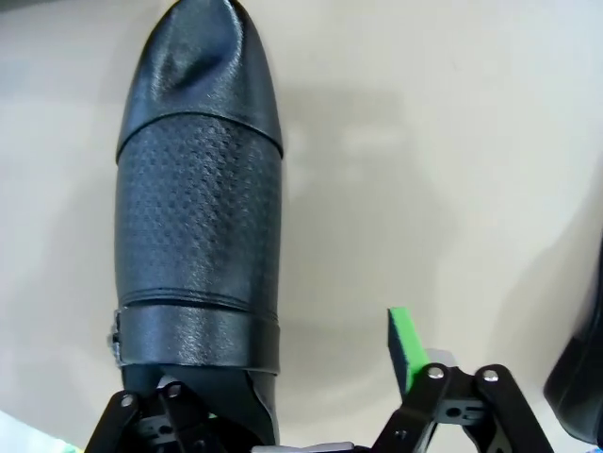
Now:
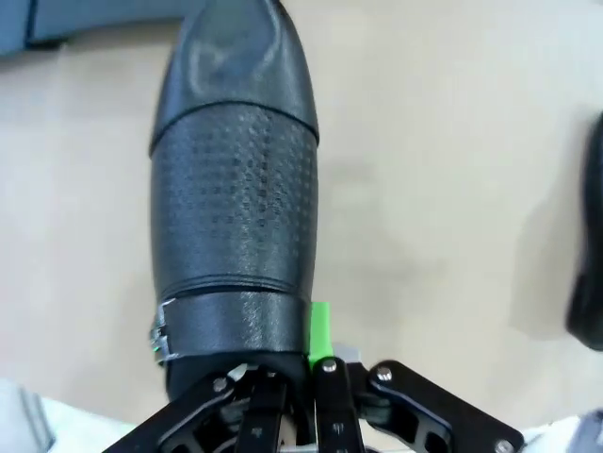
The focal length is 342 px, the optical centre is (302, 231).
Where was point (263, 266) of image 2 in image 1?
moved
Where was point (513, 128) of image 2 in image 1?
[533, 137]
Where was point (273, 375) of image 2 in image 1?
on the gripper
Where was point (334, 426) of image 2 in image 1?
on the gripper
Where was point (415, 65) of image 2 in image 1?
[390, 17]
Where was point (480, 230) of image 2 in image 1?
[455, 283]
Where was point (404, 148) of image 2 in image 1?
[351, 153]
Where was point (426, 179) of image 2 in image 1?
[381, 205]
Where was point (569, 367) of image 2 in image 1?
hidden
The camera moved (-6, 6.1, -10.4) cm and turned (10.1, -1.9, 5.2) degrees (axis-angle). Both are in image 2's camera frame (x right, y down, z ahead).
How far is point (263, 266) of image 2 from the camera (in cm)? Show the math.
Match in image 1: it moved, so can't triangulate
Depth by eye: about 11.6 cm
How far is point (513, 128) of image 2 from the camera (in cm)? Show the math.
Match in image 1: (533, 137)
Lens distortion: too large to triangulate
Depth by eye: about 28.8 cm
